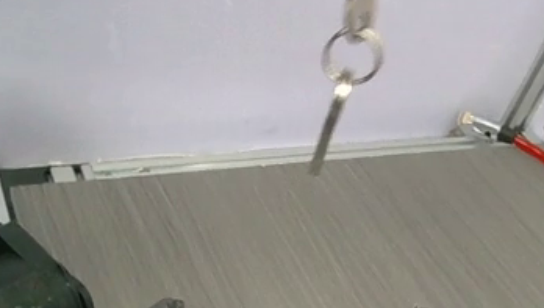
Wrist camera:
Input: What's the camera depth reading for point (521, 277)? Answer in a sentence.
Output: The camera sees point (521, 277) at a depth of 695 millimetres.
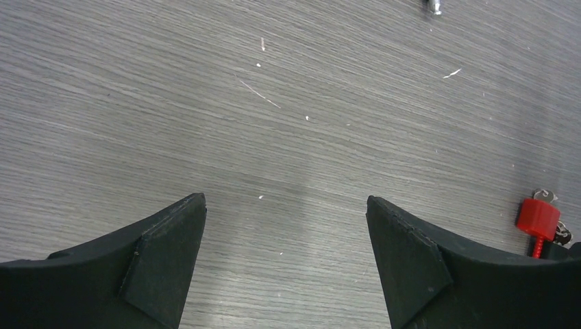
Input: What's the camera depth reading for point (257, 142)? Answer in a sentence.
Output: The camera sees point (257, 142) at a depth of 226 millimetres.
